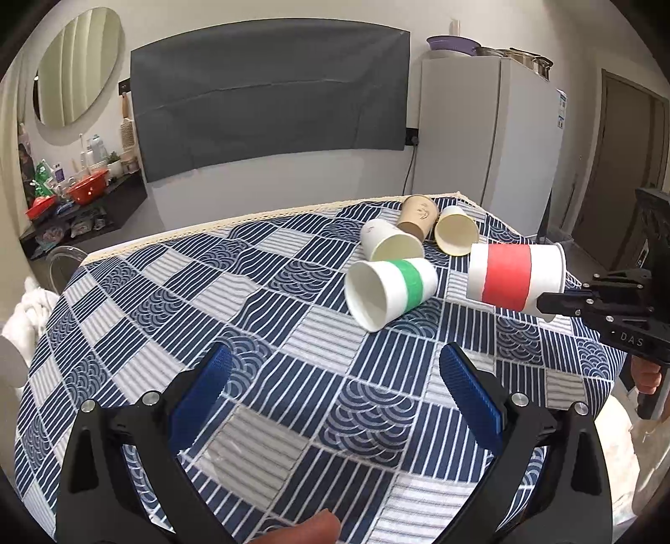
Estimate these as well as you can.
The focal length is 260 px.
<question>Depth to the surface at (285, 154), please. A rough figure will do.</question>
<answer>96 centimeters</answer>
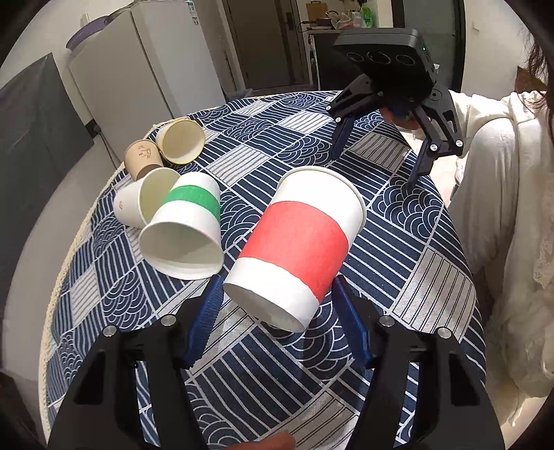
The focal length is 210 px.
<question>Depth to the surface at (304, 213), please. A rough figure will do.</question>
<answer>12 centimeters</answer>
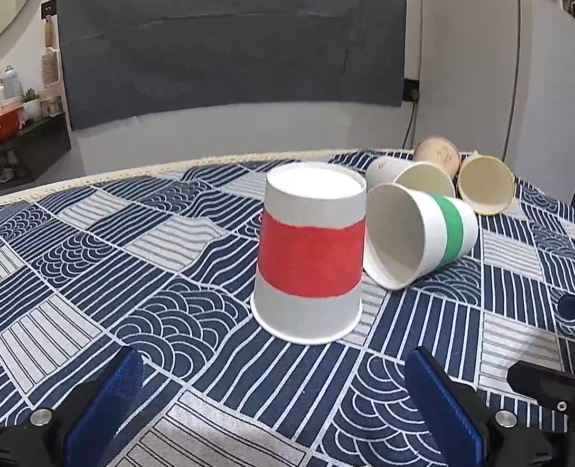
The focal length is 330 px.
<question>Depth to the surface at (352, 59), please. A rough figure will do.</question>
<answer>98 centimeters</answer>
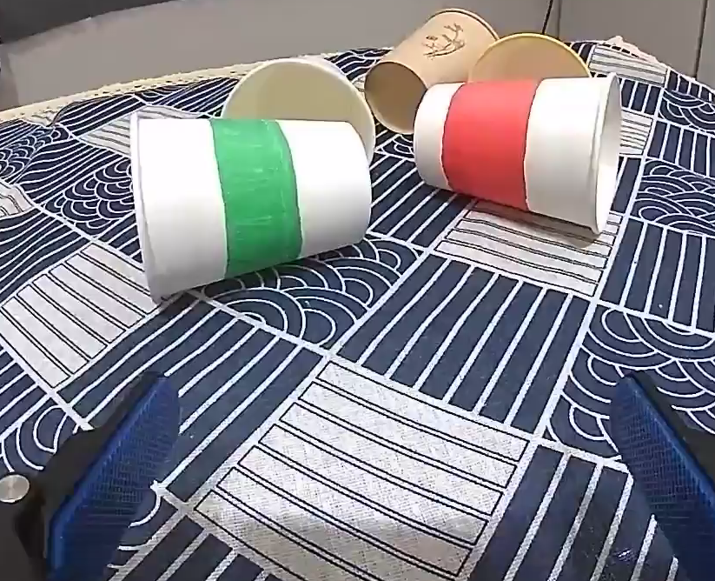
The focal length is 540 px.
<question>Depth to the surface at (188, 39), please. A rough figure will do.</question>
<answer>94 centimeters</answer>
